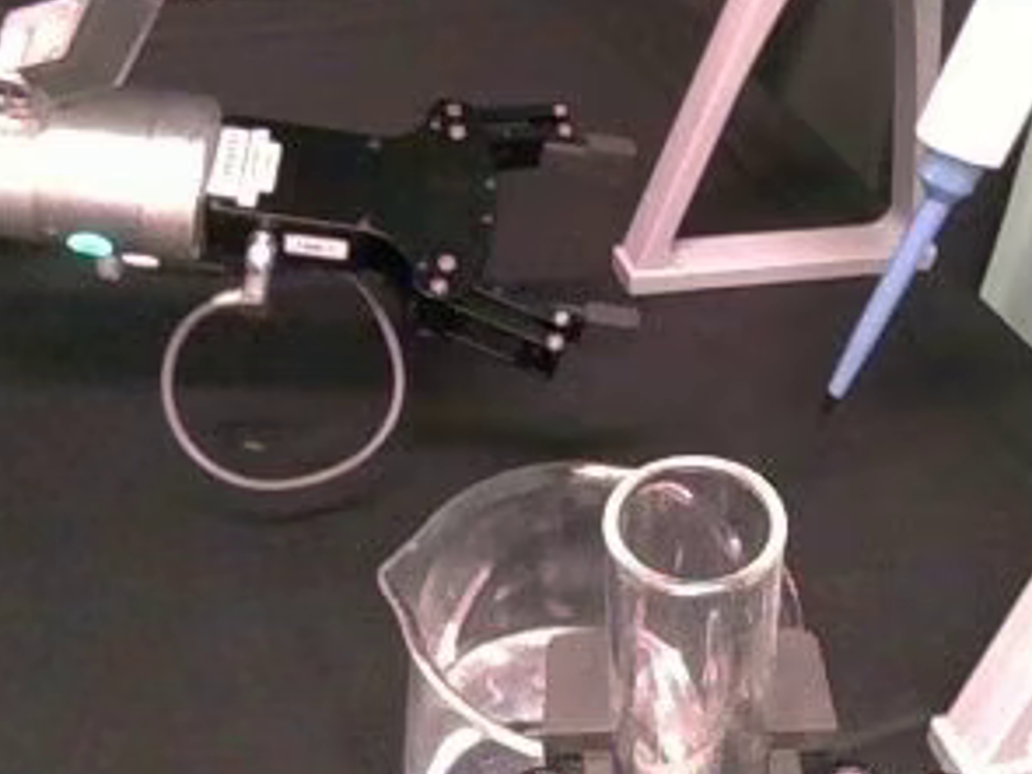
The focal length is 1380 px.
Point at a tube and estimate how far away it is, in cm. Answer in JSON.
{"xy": [701, 653], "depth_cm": 13.3}
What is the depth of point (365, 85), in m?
0.791
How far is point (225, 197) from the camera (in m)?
0.452
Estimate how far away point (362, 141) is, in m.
0.483
